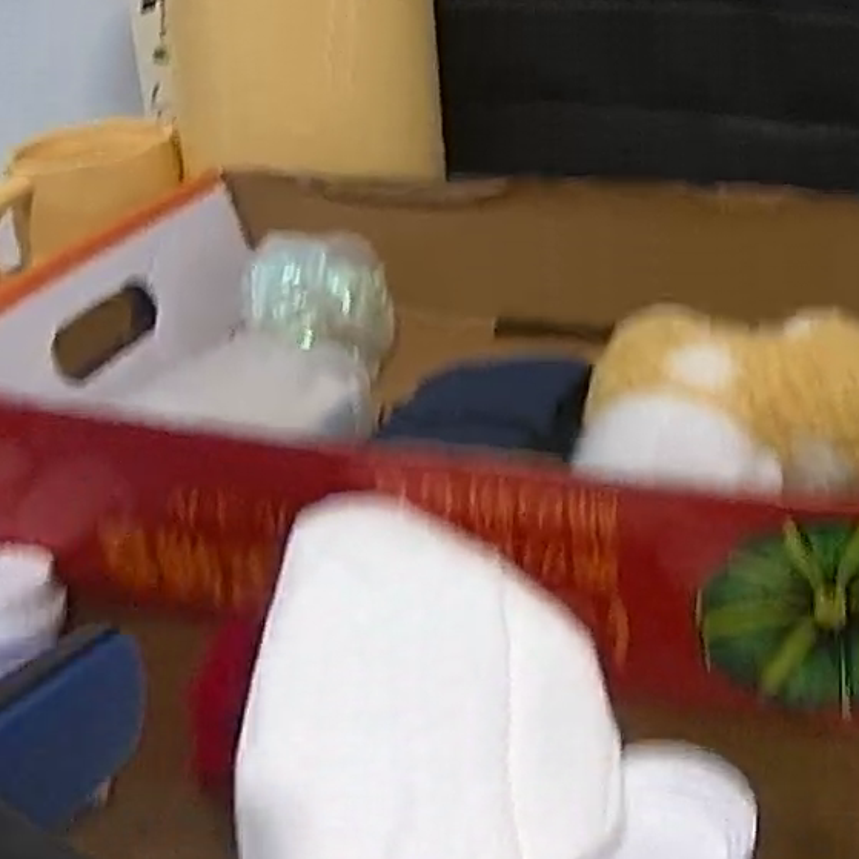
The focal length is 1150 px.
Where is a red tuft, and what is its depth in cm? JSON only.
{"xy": [218, 689], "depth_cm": 25.8}
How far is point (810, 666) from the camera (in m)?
0.26
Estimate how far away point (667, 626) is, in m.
0.27
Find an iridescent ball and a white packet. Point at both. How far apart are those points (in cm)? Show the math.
Iridescent ball: at (318, 292), depth ~ 43.2 cm
White packet: at (269, 389), depth ~ 37.1 cm
Difference in the image plane ~ 3.6 cm
Depth difference = 43.2 - 37.1 = 6.1 cm
Distance = sqrt(difference in the image plane**2 + depth difference**2) = sqrt(3.6**2 + 6.1**2) = 7.1 cm
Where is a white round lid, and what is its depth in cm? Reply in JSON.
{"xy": [669, 835], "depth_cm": 22.3}
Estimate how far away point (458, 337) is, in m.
0.50
